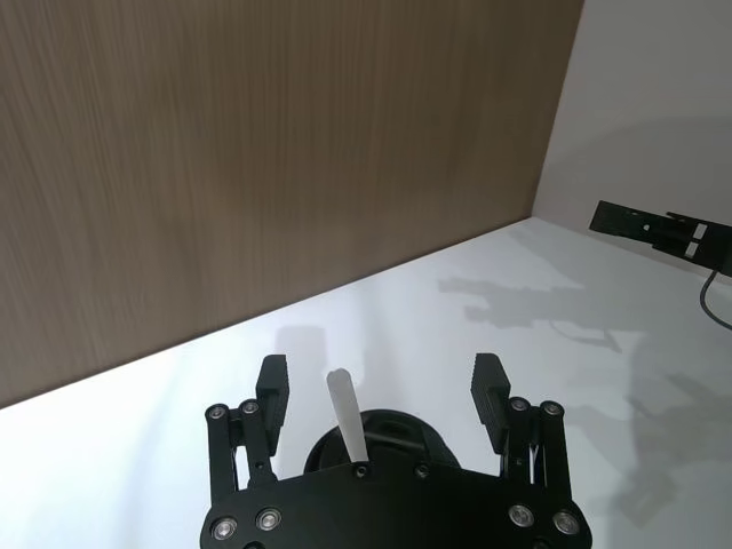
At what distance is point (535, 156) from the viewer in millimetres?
823

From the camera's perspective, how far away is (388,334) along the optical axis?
52.7 cm

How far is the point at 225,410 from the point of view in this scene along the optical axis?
0.157m

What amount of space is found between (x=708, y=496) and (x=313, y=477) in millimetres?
385

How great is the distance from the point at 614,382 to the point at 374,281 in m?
0.315

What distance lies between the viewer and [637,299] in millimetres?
627

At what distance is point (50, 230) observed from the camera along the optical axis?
14.13 inches

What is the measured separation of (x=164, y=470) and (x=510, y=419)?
1.004ft

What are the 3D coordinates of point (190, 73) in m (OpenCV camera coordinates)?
(-0.148, -0.173, 0.380)

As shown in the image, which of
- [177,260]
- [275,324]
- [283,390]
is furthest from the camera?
[275,324]

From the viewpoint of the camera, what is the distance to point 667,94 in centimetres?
67.1

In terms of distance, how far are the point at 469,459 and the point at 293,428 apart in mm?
154

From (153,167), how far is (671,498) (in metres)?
0.509

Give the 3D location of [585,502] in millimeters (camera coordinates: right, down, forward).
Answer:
(172, 177, 348)

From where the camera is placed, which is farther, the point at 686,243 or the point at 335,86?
the point at 335,86

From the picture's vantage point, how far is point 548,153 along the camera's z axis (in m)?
0.842

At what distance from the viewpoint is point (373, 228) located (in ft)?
2.025

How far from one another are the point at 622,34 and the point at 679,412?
0.576 m

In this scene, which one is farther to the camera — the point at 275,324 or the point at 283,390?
the point at 275,324

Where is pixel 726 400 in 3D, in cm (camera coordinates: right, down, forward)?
(37.0, 12.7, 45.5)

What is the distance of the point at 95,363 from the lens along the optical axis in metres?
0.430

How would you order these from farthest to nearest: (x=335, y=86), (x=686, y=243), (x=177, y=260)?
(x=335, y=86) → (x=177, y=260) → (x=686, y=243)

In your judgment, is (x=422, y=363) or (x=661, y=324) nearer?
(x=422, y=363)
